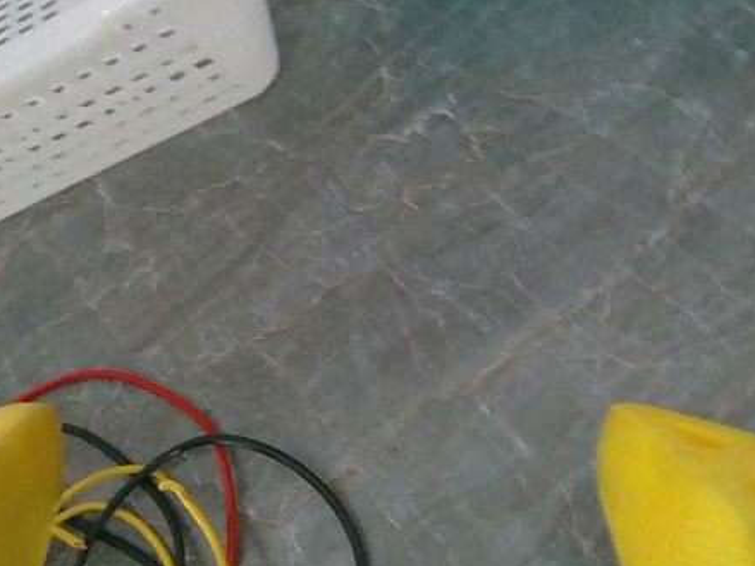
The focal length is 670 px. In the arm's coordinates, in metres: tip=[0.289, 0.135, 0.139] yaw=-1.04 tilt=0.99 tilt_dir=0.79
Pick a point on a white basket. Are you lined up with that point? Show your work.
White basket: at (30, 121)
Going straight down, the gripper lands at: (488, 491)
Error right in the picture ≈ -0.134 m
Error up in the picture ≈ 0.118 m
Picture right, in the arm's axes = (cos(yaw), sin(yaw)) = (cos(-1.04), sin(-1.04)) = (0.506, -0.862)
Picture up, in the arm's axes = (-sin(yaw), cos(yaw)) = (0.862, 0.506)
Move = error right × picture right + error up × picture up = -0.134 × (0.506, -0.862) + 0.118 × (0.862, 0.506) = (0.034, 0.175) m
Target = tip + move = (0.289, 0.135) + (0.034, 0.175) = (0.323, 0.310) m
Distance to move = √(0.034² + 0.175²) = 0.178 m
Lined up (within 0.02 m)? 0.178 ≥ 0.02, so no
